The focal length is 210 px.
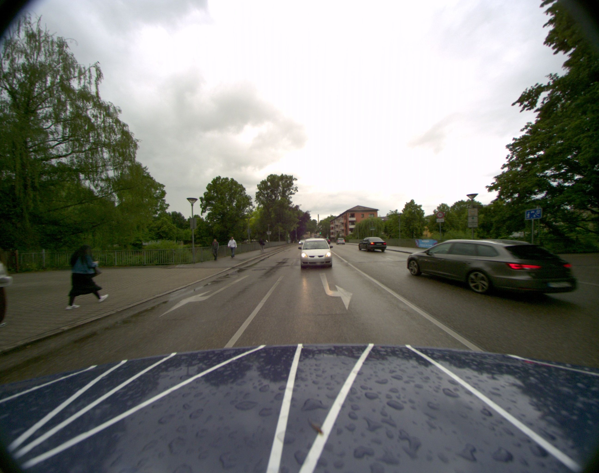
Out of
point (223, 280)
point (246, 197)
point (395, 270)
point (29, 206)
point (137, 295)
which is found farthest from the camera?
point (246, 197)

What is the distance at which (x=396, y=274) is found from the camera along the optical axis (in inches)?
357

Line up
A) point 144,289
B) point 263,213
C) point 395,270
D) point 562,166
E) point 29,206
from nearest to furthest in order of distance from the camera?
1. point 144,289
2. point 395,270
3. point 29,206
4. point 562,166
5. point 263,213

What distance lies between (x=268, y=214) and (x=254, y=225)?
16.2 metres

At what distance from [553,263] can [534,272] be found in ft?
1.34

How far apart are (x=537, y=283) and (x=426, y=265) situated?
3.05 metres

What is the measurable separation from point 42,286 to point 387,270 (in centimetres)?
1416

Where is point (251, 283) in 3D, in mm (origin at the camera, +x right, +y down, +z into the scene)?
(-1903, 1735, 8127)

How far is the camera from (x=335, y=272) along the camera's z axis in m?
10.0

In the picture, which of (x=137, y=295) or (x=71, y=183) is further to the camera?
(x=71, y=183)

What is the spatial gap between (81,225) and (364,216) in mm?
73941

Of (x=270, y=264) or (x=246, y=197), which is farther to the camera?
(x=246, y=197)

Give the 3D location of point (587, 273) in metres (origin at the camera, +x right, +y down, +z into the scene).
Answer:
(5.46, 0.66, 4.00)

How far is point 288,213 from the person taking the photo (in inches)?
2444

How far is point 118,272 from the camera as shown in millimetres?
11428

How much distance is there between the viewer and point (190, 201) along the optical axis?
1401cm

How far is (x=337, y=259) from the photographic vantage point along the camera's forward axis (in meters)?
15.1

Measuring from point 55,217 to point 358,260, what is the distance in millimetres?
24574

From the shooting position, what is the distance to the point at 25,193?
637 inches

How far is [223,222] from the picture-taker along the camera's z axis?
5874 centimetres

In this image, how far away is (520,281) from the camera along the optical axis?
4572 mm

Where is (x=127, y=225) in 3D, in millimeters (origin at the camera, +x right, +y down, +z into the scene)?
(-17540, -1321, 21350)
